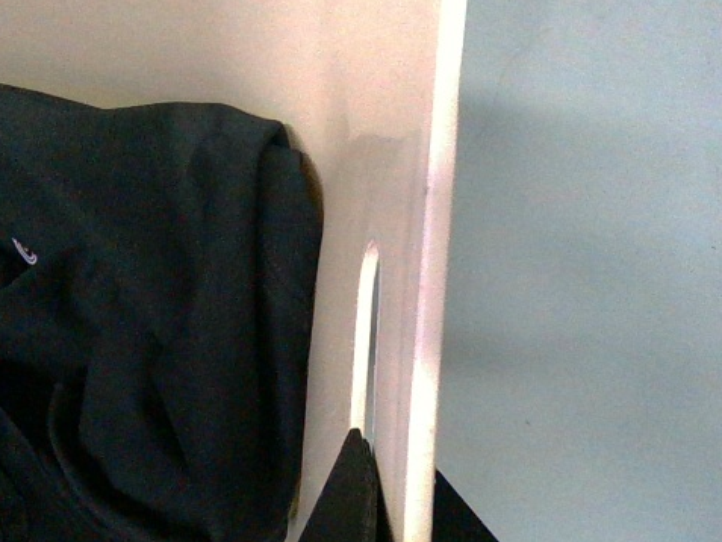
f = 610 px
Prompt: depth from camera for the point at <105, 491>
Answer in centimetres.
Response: I'd estimate 19.6 cm.

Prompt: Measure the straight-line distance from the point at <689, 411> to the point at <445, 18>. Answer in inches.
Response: That's roughly 14.6 in.

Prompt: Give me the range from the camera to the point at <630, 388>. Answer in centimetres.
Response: Roughly 37.2 cm from the viewpoint.

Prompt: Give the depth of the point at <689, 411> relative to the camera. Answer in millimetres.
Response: Maybe 375 mm.

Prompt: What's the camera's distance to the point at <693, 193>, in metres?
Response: Estimated at 0.401 m.

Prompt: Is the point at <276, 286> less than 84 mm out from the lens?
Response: No

